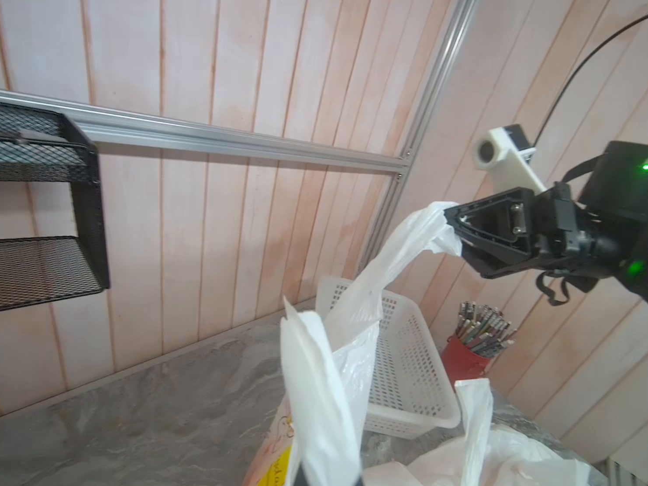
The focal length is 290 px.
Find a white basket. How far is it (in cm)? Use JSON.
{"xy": [422, 388], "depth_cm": 58.3}
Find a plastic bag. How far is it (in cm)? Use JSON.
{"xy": [492, 475], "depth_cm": 41.1}
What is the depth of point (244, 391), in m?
0.524
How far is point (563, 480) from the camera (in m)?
0.326
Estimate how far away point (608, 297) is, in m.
0.613
